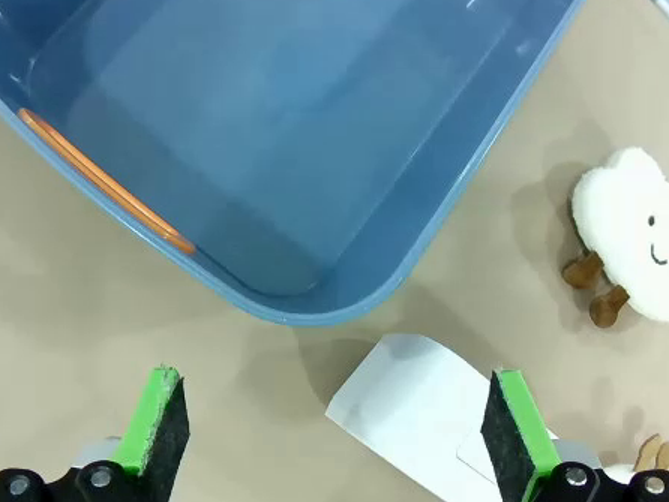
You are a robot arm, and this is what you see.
Query: How far away from the viewer does the spot at <582, 288> sit (centimeters)? Number only.
Result: 28
Query: What's the depth of the spot at <239, 490> in this frame (centimeters)? Number only.
Result: 24
Query: Distance of the spot at <180, 36> from the lens (centimeters)? Number only.
Result: 25
Query: Is the spot at <555, 285> less than 50 cm away from where the picture was taken?
Result: yep
Query: what is distance between the spot at <582, 288> and the spot at <327, 331>
Answer in centimeters. Number only.
Result: 14
Query: Range to the spot at <357, 20> (centimeters)? Number only.
Result: 27
